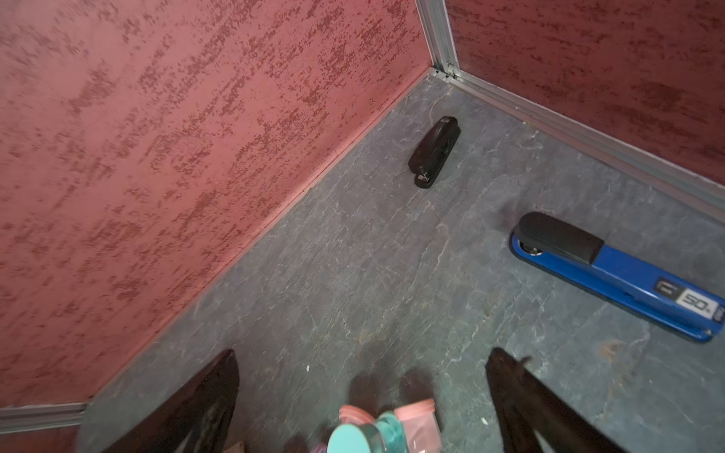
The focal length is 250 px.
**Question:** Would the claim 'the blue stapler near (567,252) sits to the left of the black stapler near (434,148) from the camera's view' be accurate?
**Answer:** no

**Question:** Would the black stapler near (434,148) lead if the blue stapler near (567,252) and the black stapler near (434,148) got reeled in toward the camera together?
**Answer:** no

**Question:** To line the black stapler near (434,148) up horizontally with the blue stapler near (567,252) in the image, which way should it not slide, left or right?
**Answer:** left

